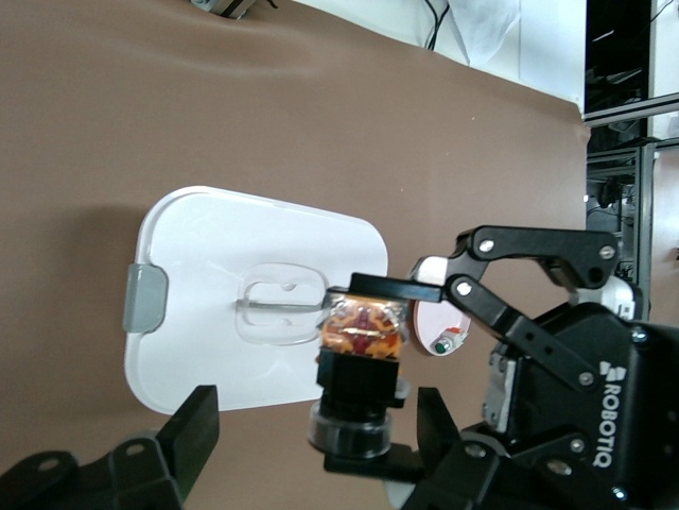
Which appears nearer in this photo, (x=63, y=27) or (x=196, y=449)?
(x=196, y=449)

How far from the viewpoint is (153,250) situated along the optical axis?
398 millimetres

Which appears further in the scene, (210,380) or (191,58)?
(191,58)

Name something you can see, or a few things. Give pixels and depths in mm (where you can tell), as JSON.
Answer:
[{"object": "clear lid handle", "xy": [284, 308]}, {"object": "pink plate", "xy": [440, 324], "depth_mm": 883}]

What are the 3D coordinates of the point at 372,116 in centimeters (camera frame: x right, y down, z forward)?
(5.6, -26.6, 76.3)

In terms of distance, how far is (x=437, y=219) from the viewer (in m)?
0.88

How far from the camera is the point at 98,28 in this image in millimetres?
493

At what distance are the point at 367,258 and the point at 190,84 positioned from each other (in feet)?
1.12

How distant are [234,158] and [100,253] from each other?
22.3cm

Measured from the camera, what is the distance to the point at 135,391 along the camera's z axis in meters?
0.40

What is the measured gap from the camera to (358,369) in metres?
0.12

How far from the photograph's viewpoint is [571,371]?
0.388ft

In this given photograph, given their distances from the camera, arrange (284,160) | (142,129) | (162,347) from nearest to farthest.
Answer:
(162,347) → (142,129) → (284,160)

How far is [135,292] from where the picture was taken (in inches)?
15.30

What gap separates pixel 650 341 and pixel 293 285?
0.41 meters

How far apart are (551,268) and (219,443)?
1.958ft

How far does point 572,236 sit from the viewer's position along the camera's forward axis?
0.12 m

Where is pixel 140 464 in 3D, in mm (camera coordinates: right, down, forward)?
(-51, 52, 103)
